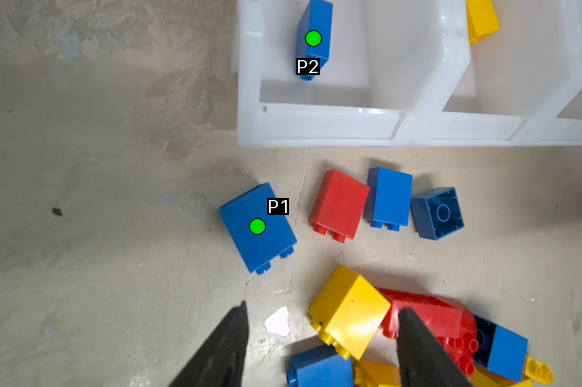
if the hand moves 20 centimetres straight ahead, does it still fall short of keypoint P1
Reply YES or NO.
NO

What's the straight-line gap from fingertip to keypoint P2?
About 15.5 centimetres from keypoint P2.

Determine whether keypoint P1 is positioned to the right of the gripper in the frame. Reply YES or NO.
NO

